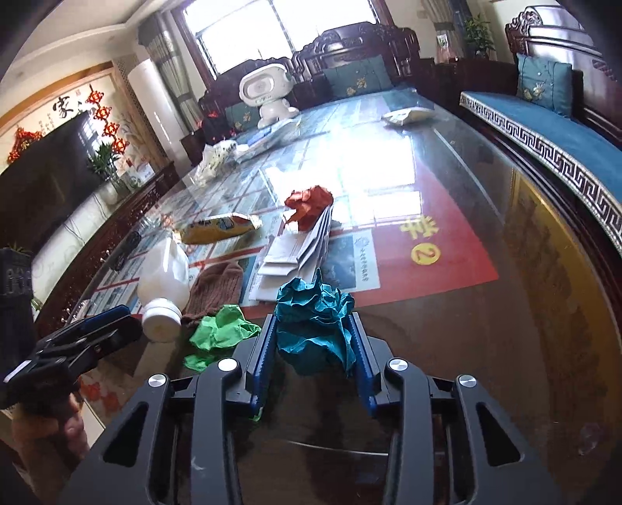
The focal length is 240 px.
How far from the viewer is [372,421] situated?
109 millimetres

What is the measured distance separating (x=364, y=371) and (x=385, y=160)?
1.071ft

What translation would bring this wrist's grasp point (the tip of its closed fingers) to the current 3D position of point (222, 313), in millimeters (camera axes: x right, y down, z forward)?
(-64, 2, 33)

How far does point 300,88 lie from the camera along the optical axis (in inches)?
53.78

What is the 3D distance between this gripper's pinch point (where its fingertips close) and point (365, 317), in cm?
4.9

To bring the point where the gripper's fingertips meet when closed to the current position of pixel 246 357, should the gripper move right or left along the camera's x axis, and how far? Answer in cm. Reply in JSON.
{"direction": "left", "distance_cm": 2.6}

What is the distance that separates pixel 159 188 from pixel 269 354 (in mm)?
2124

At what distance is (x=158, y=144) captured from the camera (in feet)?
6.914

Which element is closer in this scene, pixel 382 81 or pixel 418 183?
pixel 418 183

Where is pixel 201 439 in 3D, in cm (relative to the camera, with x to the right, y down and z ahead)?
(-2.7, 4.5, 4.3)

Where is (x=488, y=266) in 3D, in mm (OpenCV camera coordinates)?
(138, 4, 146)

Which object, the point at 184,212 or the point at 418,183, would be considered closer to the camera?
the point at 418,183

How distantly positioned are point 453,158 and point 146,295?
0.414 m

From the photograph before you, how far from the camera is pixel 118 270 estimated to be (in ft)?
1.337

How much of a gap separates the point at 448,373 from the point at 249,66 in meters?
2.541

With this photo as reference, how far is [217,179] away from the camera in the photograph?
1.887 ft

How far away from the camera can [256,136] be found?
623 millimetres

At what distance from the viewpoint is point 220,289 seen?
22.2 cm

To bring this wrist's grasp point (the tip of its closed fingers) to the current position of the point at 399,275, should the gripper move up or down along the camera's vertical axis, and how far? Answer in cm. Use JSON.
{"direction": "up", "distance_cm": 2.5}

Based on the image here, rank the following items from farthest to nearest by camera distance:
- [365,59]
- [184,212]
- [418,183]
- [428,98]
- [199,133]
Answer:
1. [199,133]
2. [365,59]
3. [428,98]
4. [184,212]
5. [418,183]

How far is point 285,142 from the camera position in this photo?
0.611 m

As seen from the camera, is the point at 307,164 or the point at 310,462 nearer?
the point at 310,462

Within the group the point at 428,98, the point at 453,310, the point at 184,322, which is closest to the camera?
the point at 453,310

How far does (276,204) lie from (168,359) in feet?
0.797

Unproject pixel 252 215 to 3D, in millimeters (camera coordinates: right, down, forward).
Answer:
(-81, -65, 331)

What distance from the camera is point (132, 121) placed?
178.3 centimetres

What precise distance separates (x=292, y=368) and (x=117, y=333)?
12.3 cm
